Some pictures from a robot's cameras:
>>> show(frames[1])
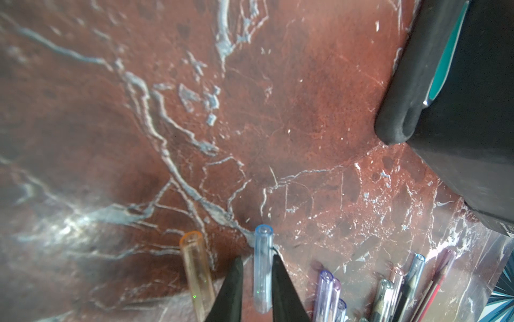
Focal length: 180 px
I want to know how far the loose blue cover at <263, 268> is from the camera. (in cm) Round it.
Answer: Its depth is about 10 centimeters.
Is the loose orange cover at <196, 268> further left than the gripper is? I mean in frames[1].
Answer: yes
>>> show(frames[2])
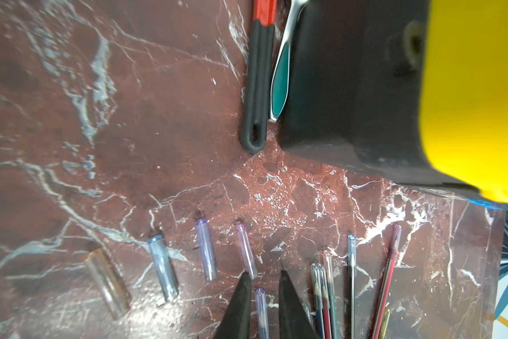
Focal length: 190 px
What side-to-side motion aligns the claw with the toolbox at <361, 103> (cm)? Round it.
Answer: Approximately 5 centimeters to the right.
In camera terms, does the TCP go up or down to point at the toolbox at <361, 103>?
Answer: Up, as the camera sees it.
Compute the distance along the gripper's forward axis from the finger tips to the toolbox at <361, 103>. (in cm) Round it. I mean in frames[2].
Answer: Approximately 3 centimeters.
